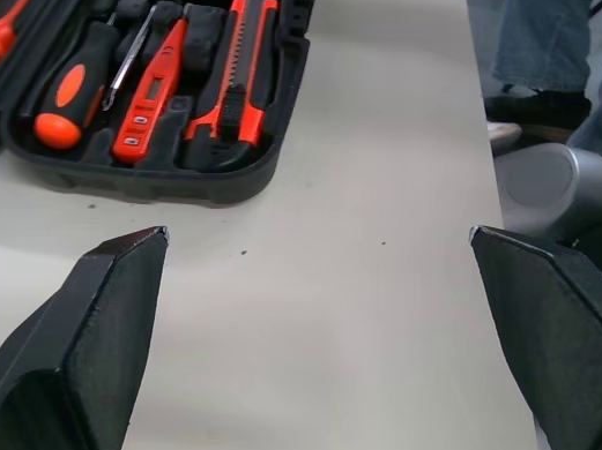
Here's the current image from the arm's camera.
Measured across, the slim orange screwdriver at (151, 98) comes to 2cm.
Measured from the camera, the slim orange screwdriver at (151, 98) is 24cm away.
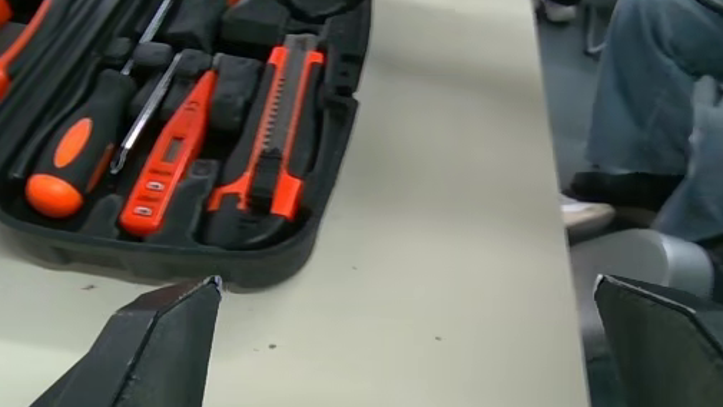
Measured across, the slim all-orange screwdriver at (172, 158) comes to 2cm.
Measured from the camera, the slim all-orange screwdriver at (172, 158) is 25cm away.
